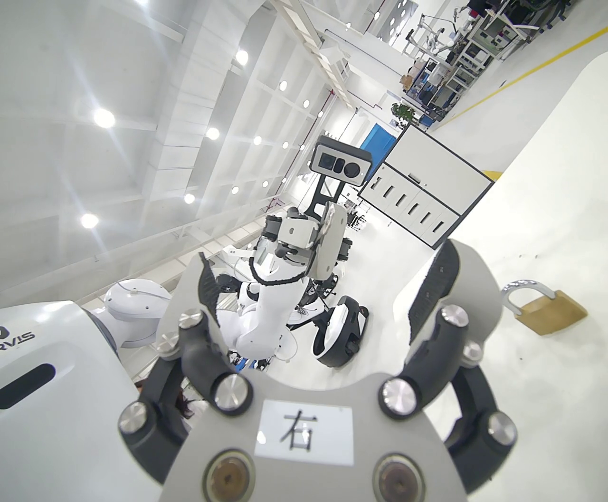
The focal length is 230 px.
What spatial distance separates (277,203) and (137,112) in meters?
3.979

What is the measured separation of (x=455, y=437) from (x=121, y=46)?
3917 millimetres

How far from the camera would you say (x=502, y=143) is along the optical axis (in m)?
2.028

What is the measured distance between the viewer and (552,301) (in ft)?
0.567

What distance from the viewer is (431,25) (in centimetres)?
433.2

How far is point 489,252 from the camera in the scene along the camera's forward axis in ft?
1.087

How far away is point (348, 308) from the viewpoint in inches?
97.53

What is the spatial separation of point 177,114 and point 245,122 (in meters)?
1.471

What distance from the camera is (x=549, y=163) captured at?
12.25 inches

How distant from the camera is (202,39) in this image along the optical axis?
2.886 metres

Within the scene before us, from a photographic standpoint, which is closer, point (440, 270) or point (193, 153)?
point (440, 270)

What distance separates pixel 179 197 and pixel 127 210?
3.032 ft

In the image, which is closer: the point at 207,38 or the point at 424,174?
the point at 424,174

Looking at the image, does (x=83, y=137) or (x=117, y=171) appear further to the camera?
(x=117, y=171)

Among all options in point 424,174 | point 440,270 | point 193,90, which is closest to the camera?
point 440,270

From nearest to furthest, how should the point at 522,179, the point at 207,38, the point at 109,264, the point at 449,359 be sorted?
the point at 449,359 < the point at 522,179 < the point at 207,38 < the point at 109,264

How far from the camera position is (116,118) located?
2.735 metres

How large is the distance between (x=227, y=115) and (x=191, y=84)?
91.9 cm

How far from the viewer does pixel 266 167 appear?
233.27 inches

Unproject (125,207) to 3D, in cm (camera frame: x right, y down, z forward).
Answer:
(-301.0, -52.2, 349.2)

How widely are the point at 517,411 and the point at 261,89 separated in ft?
17.173

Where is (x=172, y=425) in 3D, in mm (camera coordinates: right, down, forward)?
(-41, 55, 62)

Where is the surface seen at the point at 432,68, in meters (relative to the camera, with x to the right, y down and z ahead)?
(2.496, -3.496, 4.475)
